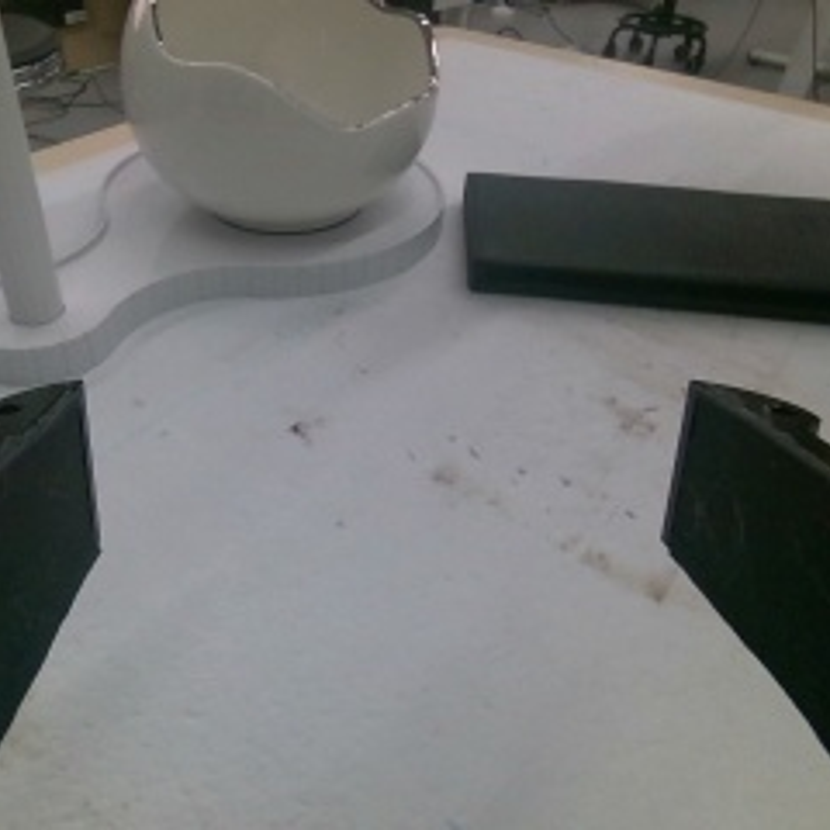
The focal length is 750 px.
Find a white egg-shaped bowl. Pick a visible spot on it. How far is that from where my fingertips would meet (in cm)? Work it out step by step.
Where the fingertips would meet: pixel (379, 465), depth ≈ 11.4 cm
White egg-shaped bowl: pixel (274, 88), depth ≈ 26.7 cm
Ahead = object depth - fingertip depth = 26.7 - 11.4 = 15.3 cm
Right of the fingertips ≈ -2.4 cm
Down from the fingertips ≈ -12.4 cm
Total distance = sqrt(ahead^2 + right^2 + down^2) = sqrt(15.3^2 + (-2.4)^2 + (-12.4)^2) = 19.8 cm
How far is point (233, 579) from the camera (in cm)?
20.7
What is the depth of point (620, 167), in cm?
44.2
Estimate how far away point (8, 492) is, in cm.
7.6
